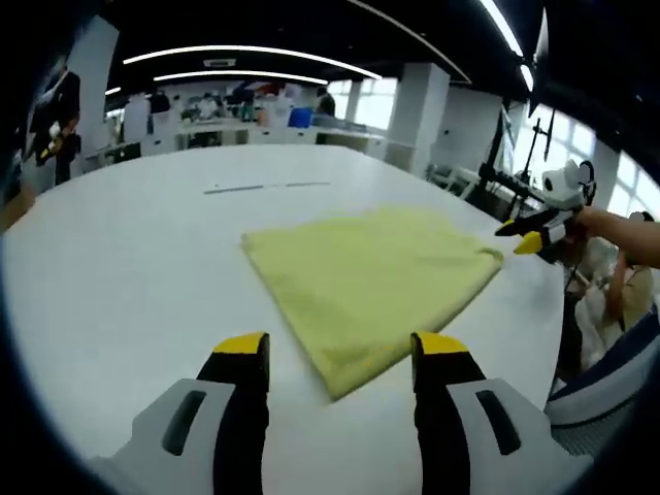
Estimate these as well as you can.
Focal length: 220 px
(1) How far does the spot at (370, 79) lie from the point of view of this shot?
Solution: Approximately 456.1 cm
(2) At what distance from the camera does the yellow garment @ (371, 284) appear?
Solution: Approximately 22.8 cm
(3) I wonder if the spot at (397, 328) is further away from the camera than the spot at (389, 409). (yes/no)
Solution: Yes
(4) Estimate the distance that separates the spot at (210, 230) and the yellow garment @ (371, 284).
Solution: Approximately 22.2 cm
